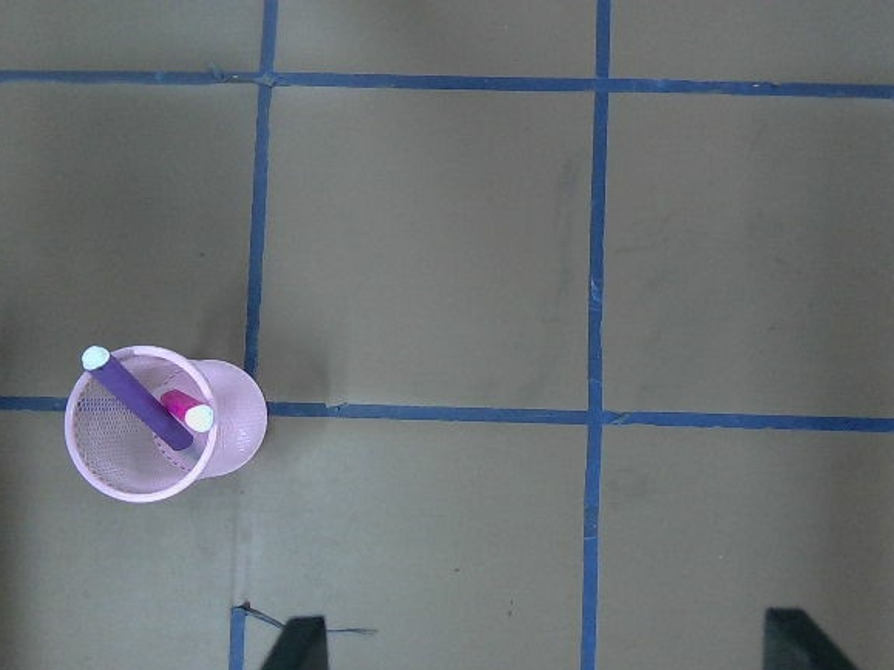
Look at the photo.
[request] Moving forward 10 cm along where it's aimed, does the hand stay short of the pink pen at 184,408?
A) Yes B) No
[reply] A
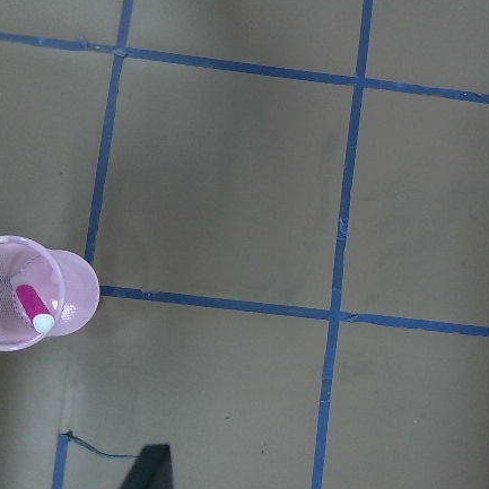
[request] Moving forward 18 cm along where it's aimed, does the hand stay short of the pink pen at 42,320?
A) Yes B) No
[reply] A
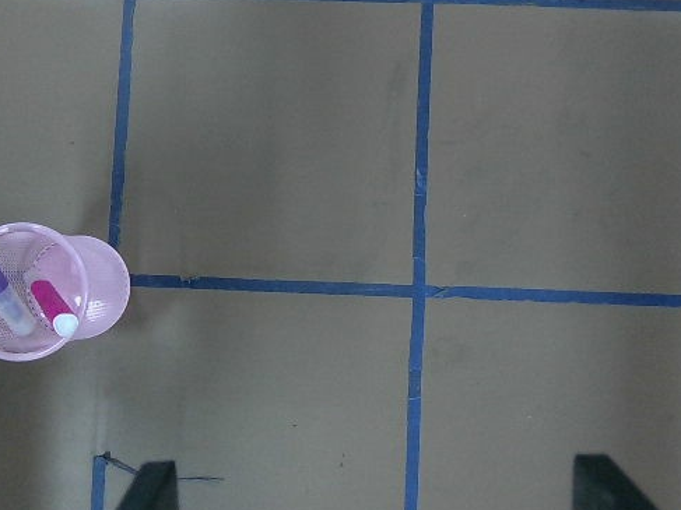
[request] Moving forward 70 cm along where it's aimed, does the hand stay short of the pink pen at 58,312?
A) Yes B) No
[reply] B
